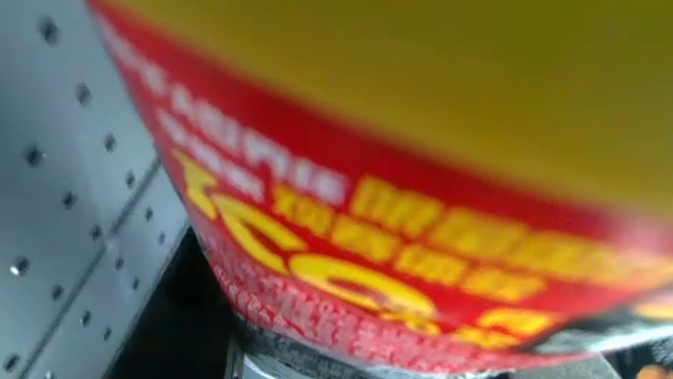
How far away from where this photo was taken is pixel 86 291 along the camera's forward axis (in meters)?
0.164

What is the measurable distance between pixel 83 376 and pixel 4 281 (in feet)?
0.247

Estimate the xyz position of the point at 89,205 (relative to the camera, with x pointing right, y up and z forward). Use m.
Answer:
(-0.082, -0.005, 0.151)

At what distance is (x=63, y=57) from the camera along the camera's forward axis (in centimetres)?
12.4

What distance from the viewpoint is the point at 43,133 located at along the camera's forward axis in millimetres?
124

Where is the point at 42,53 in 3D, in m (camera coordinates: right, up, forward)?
(-0.077, 0.036, 0.117)

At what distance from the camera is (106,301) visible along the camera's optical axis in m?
0.180

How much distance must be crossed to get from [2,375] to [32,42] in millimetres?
98

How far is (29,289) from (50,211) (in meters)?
0.024

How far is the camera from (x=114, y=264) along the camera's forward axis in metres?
0.178

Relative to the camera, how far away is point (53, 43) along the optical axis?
4.72 inches

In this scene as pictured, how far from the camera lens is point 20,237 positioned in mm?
124

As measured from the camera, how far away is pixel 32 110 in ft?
0.387

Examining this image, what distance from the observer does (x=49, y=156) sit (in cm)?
12.7

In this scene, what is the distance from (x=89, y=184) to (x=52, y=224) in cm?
1.8

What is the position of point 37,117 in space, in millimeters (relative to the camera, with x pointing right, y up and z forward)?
(-80, 19, 120)
